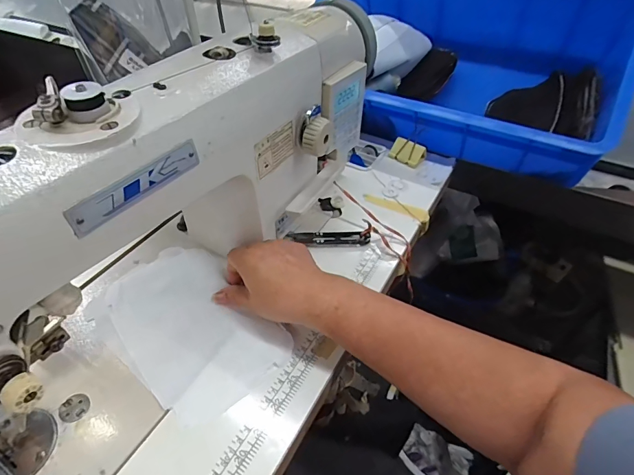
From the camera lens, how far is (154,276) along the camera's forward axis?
43.9 centimetres

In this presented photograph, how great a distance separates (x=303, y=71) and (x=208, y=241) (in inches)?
8.81

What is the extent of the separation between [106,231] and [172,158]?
0.07 meters

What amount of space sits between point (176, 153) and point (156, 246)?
227 millimetres

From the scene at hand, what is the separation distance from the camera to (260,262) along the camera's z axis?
37.6 cm

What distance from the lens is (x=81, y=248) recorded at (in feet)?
0.81

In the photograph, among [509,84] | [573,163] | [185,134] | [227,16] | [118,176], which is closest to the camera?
[118,176]

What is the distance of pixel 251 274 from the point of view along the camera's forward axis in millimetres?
372

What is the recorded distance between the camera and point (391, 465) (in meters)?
0.47

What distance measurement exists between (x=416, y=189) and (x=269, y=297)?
307 mm

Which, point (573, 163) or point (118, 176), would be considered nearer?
point (118, 176)

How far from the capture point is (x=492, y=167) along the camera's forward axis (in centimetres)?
63.2

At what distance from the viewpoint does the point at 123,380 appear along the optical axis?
0.36 m

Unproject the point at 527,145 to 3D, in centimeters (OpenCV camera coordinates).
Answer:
(29.8, -13.0, 55.6)

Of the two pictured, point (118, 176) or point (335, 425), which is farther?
point (335, 425)

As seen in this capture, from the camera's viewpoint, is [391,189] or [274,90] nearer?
[274,90]

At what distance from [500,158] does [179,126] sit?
1.655 feet

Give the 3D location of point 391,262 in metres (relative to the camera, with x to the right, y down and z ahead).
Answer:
(0.089, 0.030, 0.464)

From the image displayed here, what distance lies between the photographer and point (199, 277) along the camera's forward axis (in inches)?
17.13

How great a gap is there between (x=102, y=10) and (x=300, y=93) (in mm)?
391

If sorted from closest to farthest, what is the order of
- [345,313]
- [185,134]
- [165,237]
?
[185,134] → [345,313] → [165,237]

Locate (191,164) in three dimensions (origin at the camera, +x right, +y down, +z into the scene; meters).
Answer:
(-0.097, -0.057, 0.301)

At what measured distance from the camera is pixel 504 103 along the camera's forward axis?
0.84 metres
